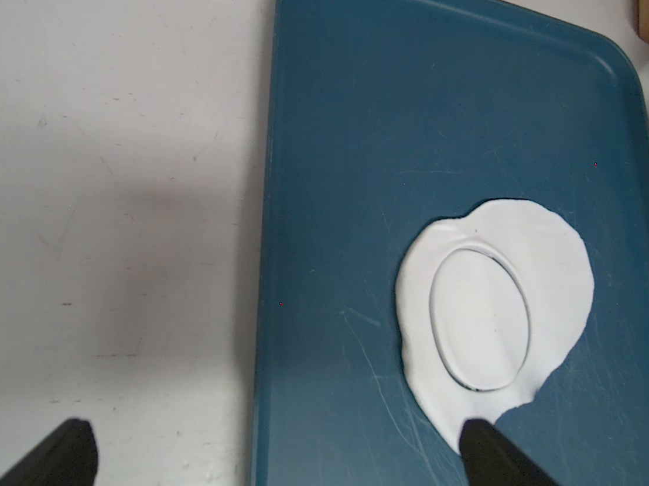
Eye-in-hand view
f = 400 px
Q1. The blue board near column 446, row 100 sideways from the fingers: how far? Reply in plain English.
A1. My estimate is 9.7 centimetres to the right.

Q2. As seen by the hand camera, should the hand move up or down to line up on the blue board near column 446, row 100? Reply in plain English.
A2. Looks like up.

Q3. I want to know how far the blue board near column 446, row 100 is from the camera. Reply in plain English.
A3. I'd estimate 23.0 centimetres.

